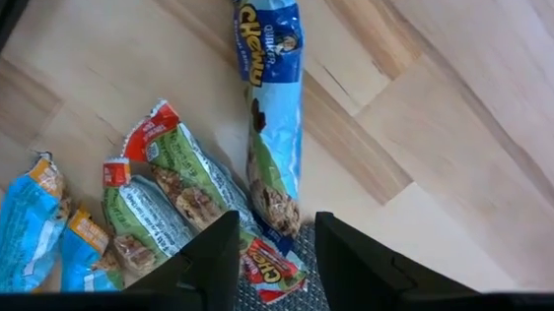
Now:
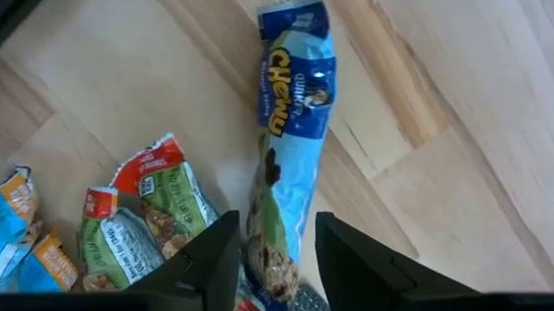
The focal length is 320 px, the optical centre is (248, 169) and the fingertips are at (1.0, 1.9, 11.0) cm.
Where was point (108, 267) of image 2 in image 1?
[133, 227]
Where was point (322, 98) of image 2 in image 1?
[291, 44]
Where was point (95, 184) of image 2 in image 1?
[108, 156]
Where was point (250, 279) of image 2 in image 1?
[259, 223]
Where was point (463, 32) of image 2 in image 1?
out of view
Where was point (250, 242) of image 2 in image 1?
[252, 188]
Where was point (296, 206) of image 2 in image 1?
[286, 147]
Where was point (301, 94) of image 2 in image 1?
[271, 44]
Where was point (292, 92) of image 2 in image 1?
[263, 43]
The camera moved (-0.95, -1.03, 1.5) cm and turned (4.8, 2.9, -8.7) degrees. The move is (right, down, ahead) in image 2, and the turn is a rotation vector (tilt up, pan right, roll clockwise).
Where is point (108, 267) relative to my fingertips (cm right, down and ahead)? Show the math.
In image 1: (133, 227)
Lens distortion: small
Corrected for the turn = (133, 227) rotated by (-4.8, -2.9, 8.7) degrees = (102, 236)
Shift in y = 236 - 267 = -31 px
Pixels from centre = 236 - 169 = 67 px
Depth = (focal length · move down - pixels from centre · move ahead) / shift = (320 · (-1.03) - 67 · 1.5) / (-31) = (-329.6 - 100.5) / (-31) = -430.1 / (-31) = 13.9 cm
Right of the camera = (x - centre x) · depth / focal length = (108 - 248) · 13.9 / 320 = -6.1 cm
Down from the camera = (y - centre y) · depth / focal length = (267 - 169) · 13.9 / 320 = 4.3 cm
From the fingertips = (right, down, depth) - fingertips = (-6.1, 4.3, 13.9) - (1.0, 1.9, 11.0) = (-7.1, 2.4, 2.9) cm
If I closed now, would that point be between the fingertips? no
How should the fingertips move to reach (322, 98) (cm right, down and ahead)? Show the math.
In image 1: (291, 44)
Lens distortion: small
Corrected for the turn = (291, 44) rotated by (-4.8, -2.9, 8.7) degrees = (289, 81)
Shift in x = 289 - 322 = -33 px
Pixels from centre = 289 - 248 = 41 px
Depth = (focal length · move right - pixels from centre · move ahead) / shift = (320 · (-0.95) - 41 · 1.5) / (-33) = (-304 - 61.5) / (-33) = -365.5 / (-33) = 11.1 cm
Right of the camera = (x - centre x) · depth / focal length = (322 - 248) · 11.1 / 320 = 2.6 cm
Down from the camera = (y - centre y) · depth / focal length = (98 - 169) · 11.1 / 320 = -2.5 cm
From the fingertips = (right, down, depth) - fingertips = (2.6, -2.5, 11.1) - (1.0, 1.9, 11.0) = (1.6, -4.4, 0.1) cm
If I closed now, would that point be between the fingertips? no
